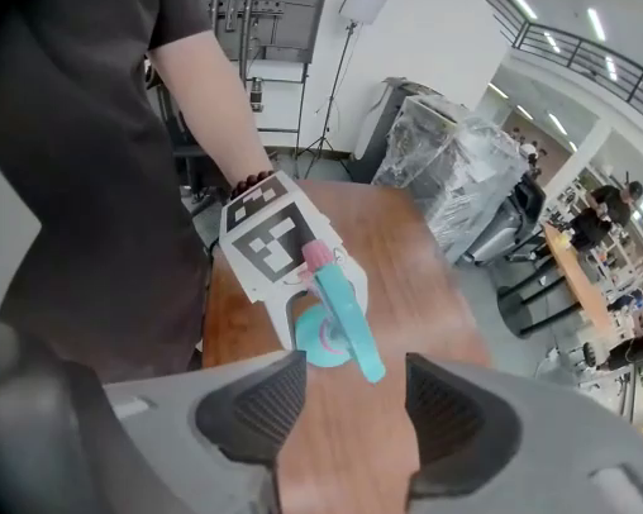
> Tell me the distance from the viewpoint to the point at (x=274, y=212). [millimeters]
about 125 millimeters
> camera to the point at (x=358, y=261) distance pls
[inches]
about 17.3 inches
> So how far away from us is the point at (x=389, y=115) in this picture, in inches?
about 46.0 inches
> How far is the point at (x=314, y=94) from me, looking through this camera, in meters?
about 1.367 meters
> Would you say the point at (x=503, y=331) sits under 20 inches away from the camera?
no
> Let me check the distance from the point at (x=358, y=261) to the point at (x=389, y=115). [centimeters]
about 134.6 centimeters
